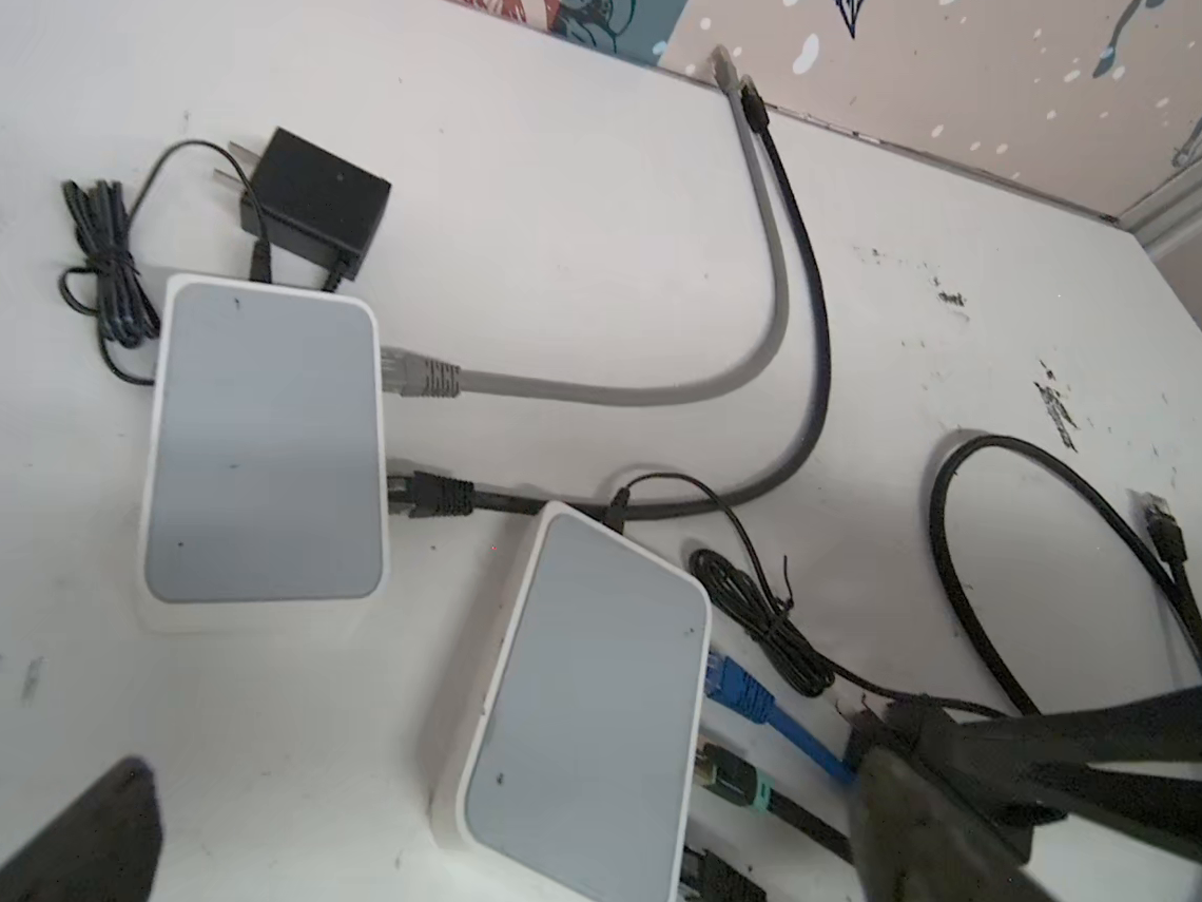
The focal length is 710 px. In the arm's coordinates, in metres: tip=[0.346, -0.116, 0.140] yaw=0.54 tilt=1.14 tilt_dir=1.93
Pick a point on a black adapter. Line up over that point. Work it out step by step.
Black adapter: at (318, 195)
Where the gripper would land: (315, 868)
Offset right in the picture: about -0.035 m
Offset up in the picture: about 0.200 m
Picture right, in the arm's axes = (cos(yaw), sin(yaw)) = (cos(0.54), sin(0.54)) = (0.858, 0.514)
Picture up, in the arm's axes = (-sin(yaw), cos(yaw)) = (-0.514, 0.858)
Move = offset right * picture right + offset up * picture up = -0.035 * (0.858, 0.514) + 0.200 * (-0.514, 0.858) = (-0.133, 0.154) m
Target = tip + move = (0.346, -0.116) + (-0.133, 0.154) = (0.213, 0.038) m
Length of the move = sqrt((-0.133)^2 + 0.154^2) = 0.203 m
Already lined up (within 0.02 m)? 0.203 >= 0.02, so no
